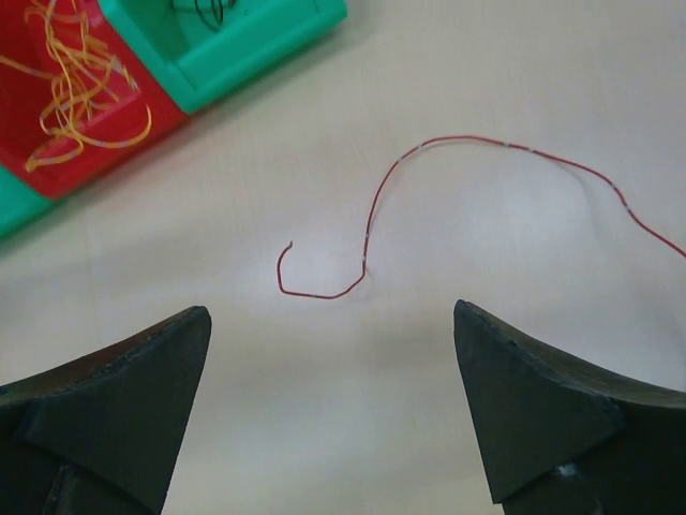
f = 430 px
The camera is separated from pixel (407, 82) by 10.4 in.
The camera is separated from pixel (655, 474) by 2.2 in.
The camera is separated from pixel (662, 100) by 9.0 in.
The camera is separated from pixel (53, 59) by 13.0 in.
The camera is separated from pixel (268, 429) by 10.7 in.
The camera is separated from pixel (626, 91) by 9.1 in.
